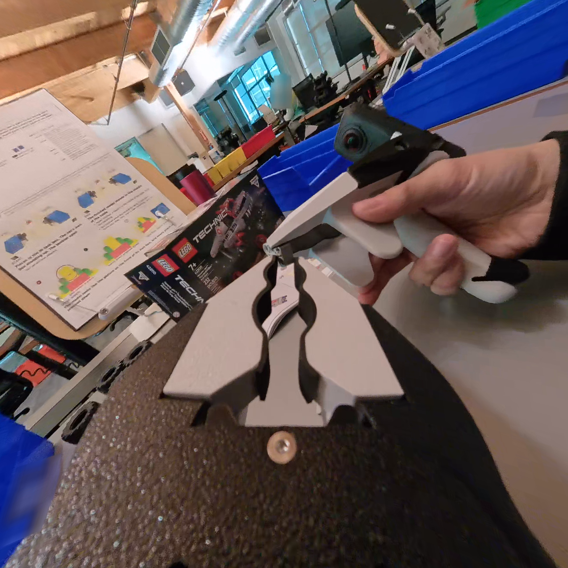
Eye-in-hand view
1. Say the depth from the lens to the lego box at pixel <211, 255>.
16.2 inches
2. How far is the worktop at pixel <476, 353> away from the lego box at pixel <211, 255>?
14.5 inches
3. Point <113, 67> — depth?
183.4 inches
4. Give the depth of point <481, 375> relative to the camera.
6.5 inches
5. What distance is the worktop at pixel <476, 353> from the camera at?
6.9 inches
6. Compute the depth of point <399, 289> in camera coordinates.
10.0 inches
